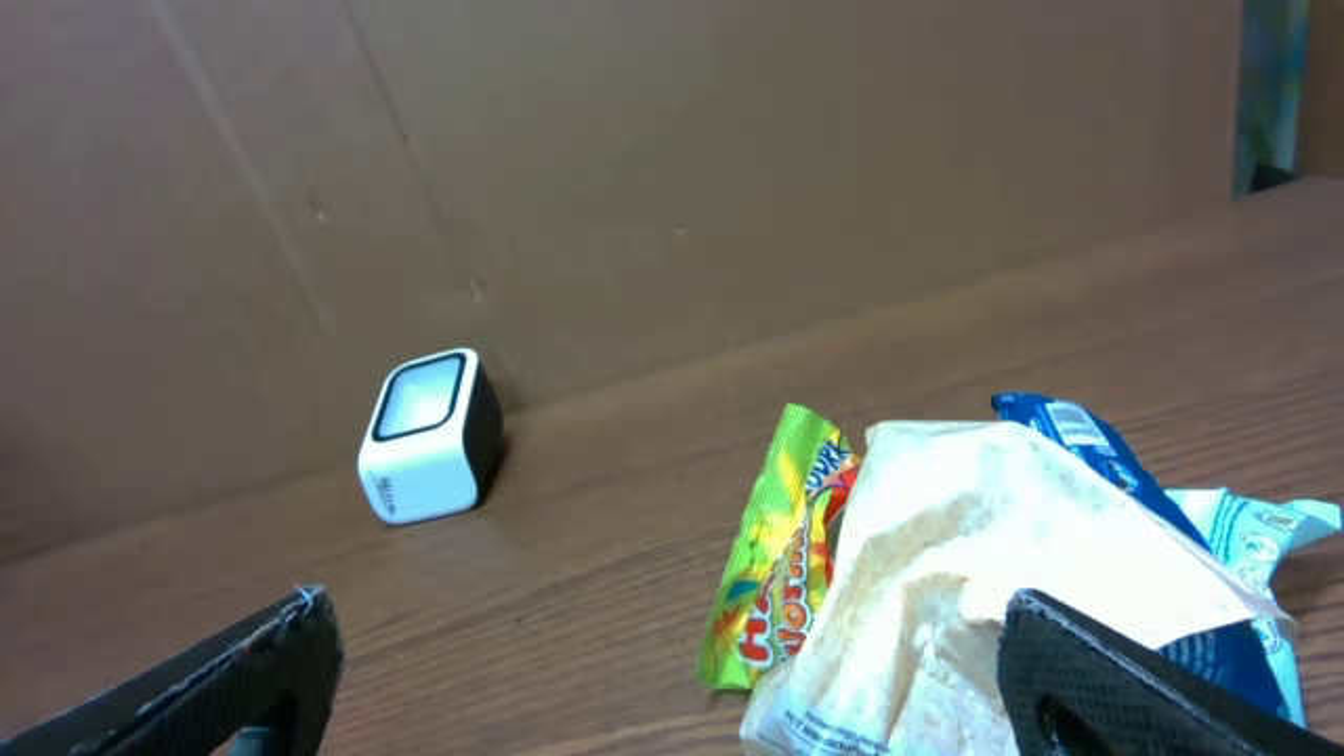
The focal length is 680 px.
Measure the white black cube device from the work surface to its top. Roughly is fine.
approximately 9 cm

